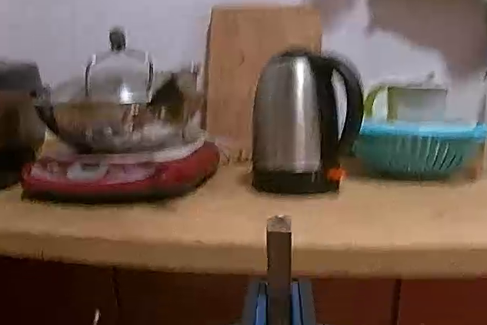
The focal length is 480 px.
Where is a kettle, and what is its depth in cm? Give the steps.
Location: (298, 139)
Opposite edges: (253, 119), (360, 124)
Apparent span = √((360 - 253)² + (124 - 119)²) = 107 px
True span ≈ 17.5 cm
Distance from the camera = focal length · true span / apparent span = 480 · 17.5 / 107 = 78.5 cm
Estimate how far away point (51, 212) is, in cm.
65.9
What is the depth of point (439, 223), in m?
0.610
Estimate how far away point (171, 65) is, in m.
1.085
